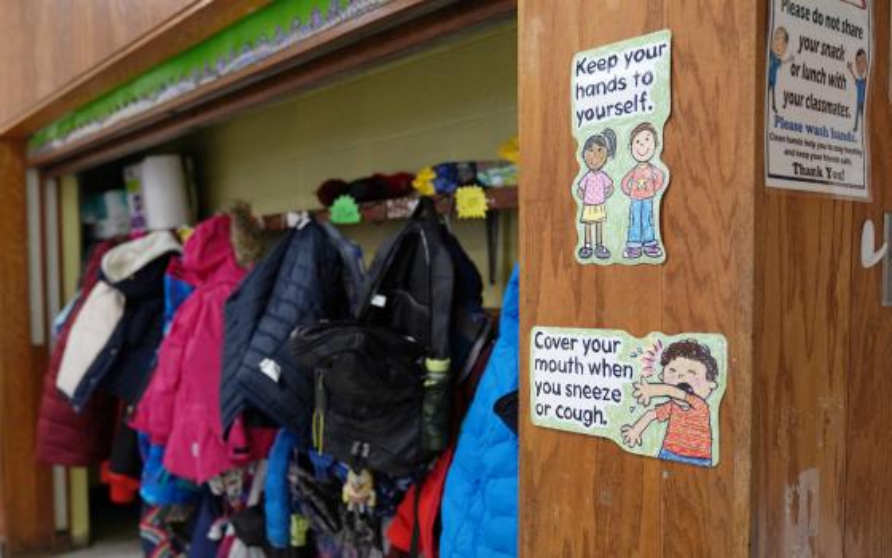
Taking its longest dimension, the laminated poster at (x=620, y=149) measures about 0.3 m.
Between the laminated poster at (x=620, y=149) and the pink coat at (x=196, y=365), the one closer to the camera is the laminated poster.
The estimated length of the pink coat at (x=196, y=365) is 0.6 m.
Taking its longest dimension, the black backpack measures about 0.5 m.
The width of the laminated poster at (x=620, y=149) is 0.1 m.
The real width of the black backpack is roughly 0.3 m.
